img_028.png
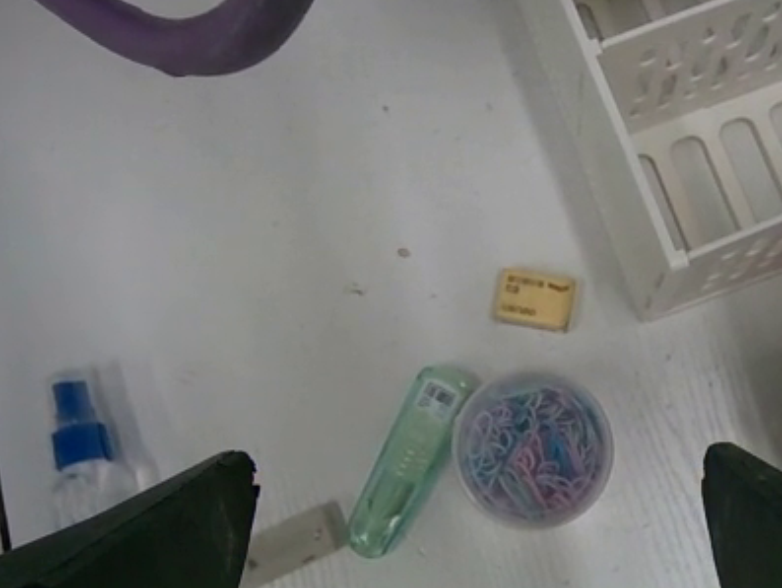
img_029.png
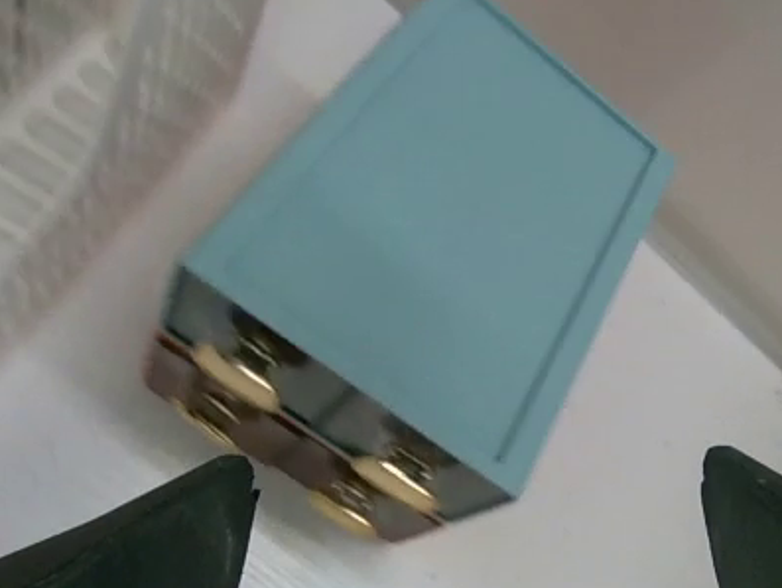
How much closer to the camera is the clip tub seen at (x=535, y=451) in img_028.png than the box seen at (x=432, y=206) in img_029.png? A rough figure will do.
6cm
